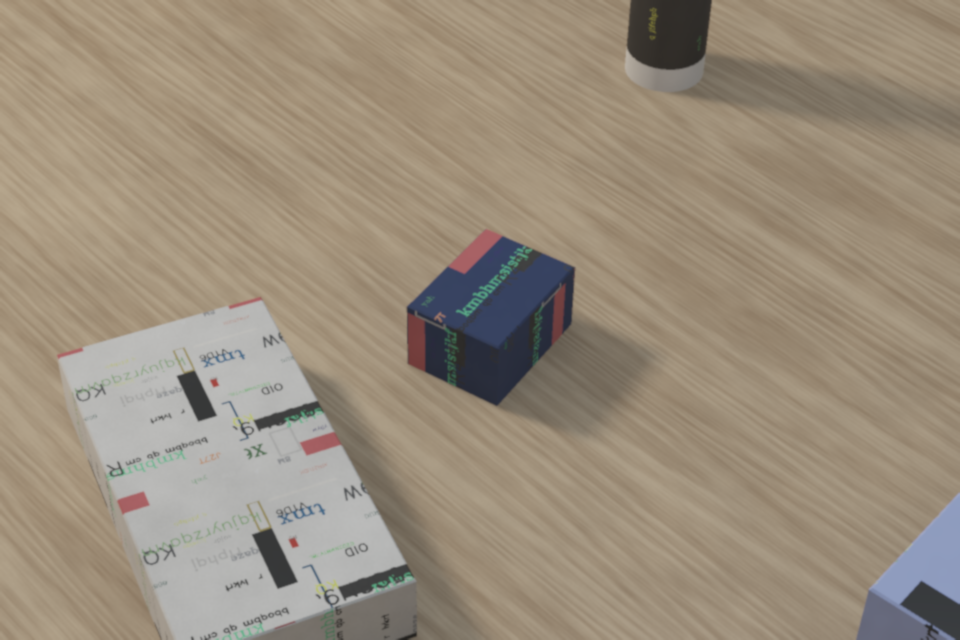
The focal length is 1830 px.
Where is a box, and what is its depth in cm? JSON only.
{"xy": [234, 486], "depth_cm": 74.7}
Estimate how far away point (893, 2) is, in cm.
108.3
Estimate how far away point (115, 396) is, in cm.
78.4
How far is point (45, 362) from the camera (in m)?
0.850
